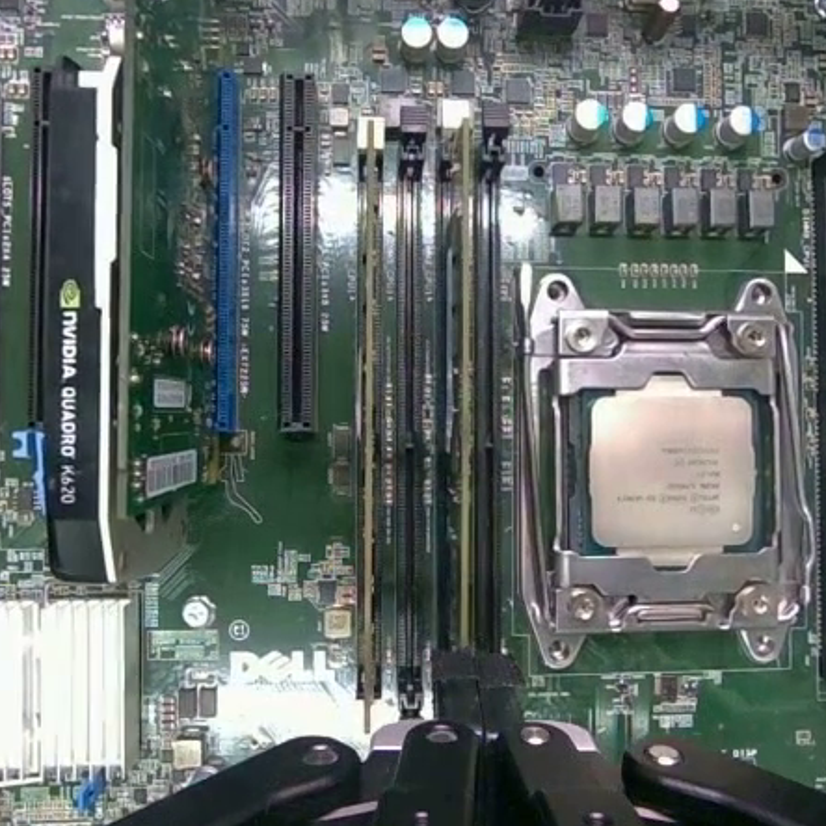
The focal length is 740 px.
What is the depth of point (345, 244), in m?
0.19
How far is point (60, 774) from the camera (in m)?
0.18
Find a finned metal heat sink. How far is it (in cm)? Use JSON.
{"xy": [28, 691], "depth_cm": 17.3}
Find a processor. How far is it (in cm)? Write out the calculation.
Pixel: (668, 475)
Endpoints: (673, 376), (673, 562)
Span in pixels = 562 - 376 = 186 px
True span ≈ 4.8 cm
Depth = focal length · true span / span in pixels = 740 · 4.8 / 186 = 19.1 cm
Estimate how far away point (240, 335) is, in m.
0.19
